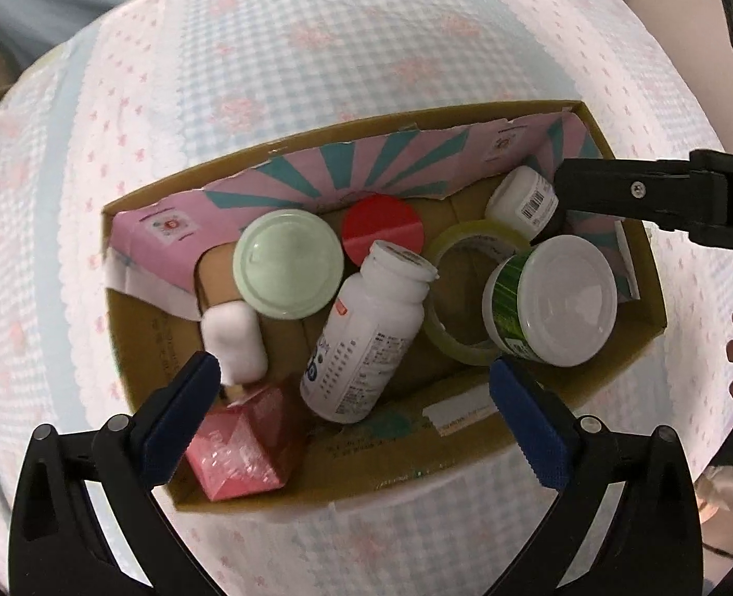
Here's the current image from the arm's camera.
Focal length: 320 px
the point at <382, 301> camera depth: 16 cm.
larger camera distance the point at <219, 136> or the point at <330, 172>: The point at <219, 136>.
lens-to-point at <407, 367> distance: 23 cm.
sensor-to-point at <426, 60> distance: 26 cm.
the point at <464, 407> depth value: 17 cm.
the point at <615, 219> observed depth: 17 cm.
